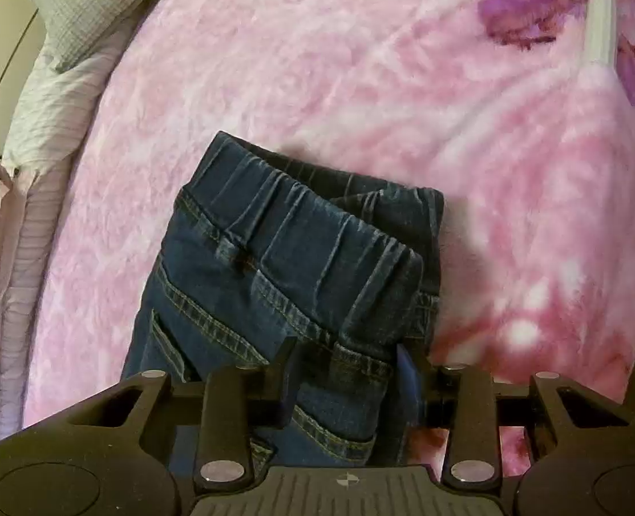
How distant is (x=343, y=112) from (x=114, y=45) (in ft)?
2.254

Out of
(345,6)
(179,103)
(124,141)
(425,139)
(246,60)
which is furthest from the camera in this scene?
(124,141)

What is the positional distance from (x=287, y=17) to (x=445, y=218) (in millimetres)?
272

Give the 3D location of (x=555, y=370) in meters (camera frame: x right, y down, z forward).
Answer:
(0.102, 0.050, 0.158)

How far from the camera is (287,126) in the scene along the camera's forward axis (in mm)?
304

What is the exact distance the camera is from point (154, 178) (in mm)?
452

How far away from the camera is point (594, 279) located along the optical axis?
16.4 cm

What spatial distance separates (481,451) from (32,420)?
0.852 m

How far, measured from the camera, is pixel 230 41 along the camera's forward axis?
1.380 ft

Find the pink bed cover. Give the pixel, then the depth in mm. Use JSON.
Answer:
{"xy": [348, 40], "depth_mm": 283}

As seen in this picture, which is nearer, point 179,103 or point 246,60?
point 246,60

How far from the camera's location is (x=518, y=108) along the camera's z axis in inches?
7.41

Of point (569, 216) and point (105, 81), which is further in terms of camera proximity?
point (105, 81)

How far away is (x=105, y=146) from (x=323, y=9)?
1.530ft

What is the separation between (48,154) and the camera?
66.0 centimetres

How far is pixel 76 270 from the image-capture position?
0.574 m

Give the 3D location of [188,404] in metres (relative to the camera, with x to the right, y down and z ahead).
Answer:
(-0.030, 0.033, 0.089)

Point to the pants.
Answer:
[291,285]

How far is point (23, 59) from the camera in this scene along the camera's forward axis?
164.3 centimetres
